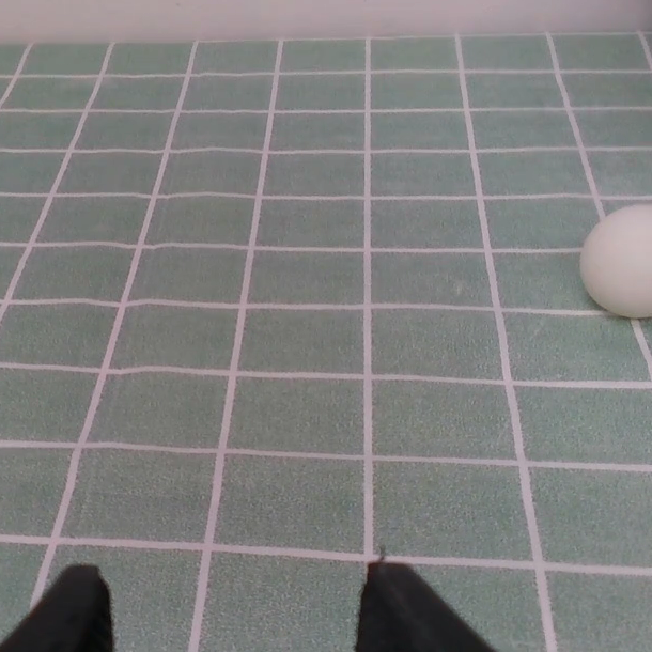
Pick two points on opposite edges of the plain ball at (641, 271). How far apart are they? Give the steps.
True size: about 4.0 cm
Edge pixels: (641, 204), (641, 317)
Size in pixels = 317 - 204 = 113 px
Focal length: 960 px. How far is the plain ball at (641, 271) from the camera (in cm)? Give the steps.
Depth = focal length * true size / size in pixels = 960 * 4.0 / 113 = 34.0 cm
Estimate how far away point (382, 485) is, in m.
0.31
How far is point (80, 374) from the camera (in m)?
0.35
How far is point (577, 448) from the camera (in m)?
0.32
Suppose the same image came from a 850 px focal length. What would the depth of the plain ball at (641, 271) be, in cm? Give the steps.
Depth = focal length * true size / size in pixels = 850 * 4.0 / 113 = 30.1 cm
